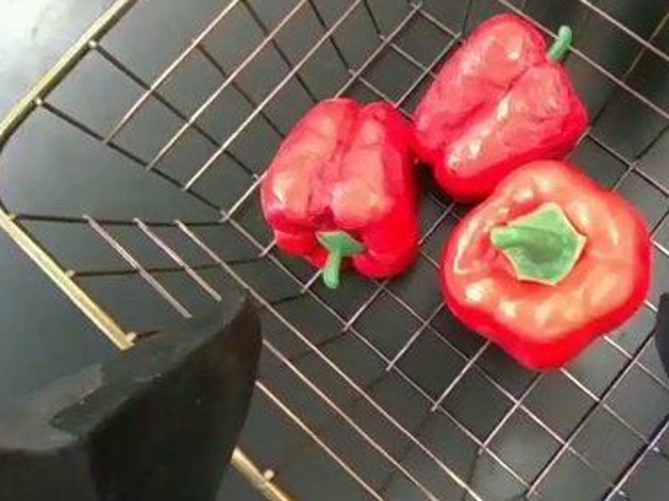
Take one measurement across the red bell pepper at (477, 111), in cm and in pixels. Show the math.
Physical size ≈ 6.9 cm
Opposite edges: (412, 144), (561, 70)
Size in pixels = √((561 - 412)² + (144 - 70)²) = 166 px
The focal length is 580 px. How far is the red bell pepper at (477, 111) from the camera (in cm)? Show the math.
Distance from the camera = focal length × physical size / size in pixels = 580 × 6.9 / 166 = 24.1 cm
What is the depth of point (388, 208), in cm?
23.8
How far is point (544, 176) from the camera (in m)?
0.218
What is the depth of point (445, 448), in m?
0.272
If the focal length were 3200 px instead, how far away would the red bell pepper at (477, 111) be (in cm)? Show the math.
Distance from the camera = focal length × physical size / size in pixels = 3200 × 6.9 / 166 = 133.0 cm
